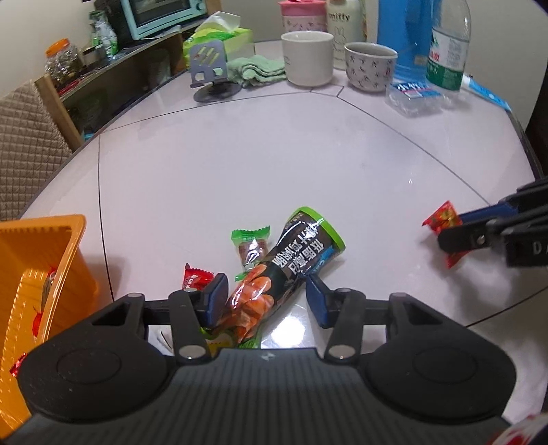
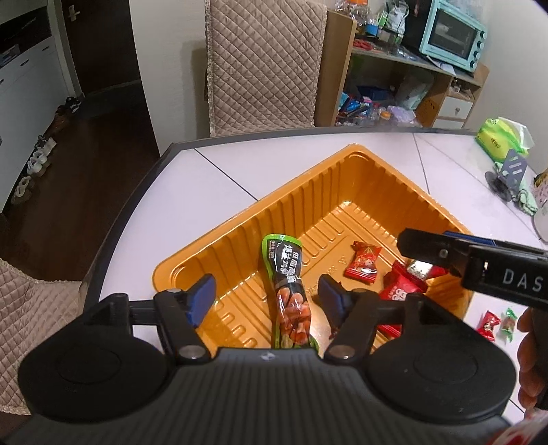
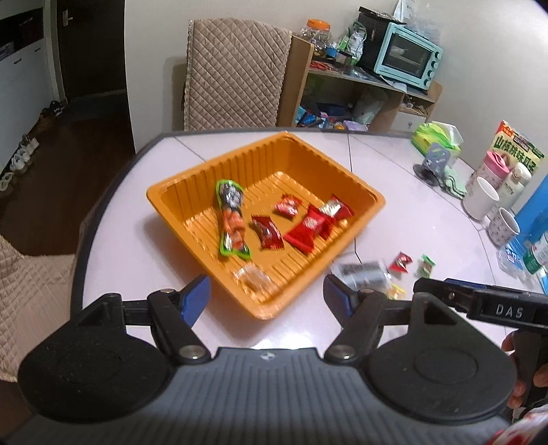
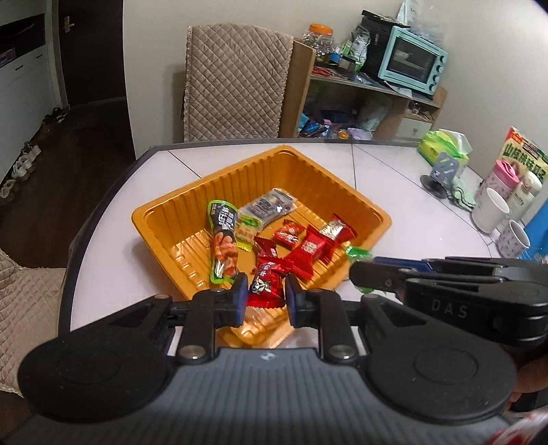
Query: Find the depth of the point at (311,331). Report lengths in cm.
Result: 27.6cm
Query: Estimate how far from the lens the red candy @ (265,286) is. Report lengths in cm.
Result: 14.6cm
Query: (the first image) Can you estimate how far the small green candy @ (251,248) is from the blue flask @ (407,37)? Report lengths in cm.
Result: 44.5cm
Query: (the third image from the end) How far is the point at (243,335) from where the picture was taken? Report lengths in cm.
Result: 21.8cm
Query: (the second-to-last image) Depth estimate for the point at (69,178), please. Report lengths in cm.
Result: 131.2cm
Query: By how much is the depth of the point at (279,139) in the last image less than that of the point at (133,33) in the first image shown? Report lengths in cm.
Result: 17.8cm
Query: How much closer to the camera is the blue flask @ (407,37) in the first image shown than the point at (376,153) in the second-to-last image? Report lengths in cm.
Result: 28.5cm
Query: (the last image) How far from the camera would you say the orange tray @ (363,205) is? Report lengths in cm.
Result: 35.0cm
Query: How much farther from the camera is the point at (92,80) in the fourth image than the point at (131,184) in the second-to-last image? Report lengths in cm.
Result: 155.8cm
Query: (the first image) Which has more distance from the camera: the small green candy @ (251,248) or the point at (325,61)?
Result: the point at (325,61)
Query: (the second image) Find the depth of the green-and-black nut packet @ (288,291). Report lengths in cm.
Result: 21.3cm
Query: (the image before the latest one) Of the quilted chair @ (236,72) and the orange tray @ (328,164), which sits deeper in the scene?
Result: the quilted chair
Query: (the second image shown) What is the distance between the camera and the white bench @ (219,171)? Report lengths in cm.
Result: 34.8cm
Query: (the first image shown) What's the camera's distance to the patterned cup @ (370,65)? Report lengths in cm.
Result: 30.5cm
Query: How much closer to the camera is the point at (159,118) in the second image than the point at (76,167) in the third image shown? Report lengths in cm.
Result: 23.3cm
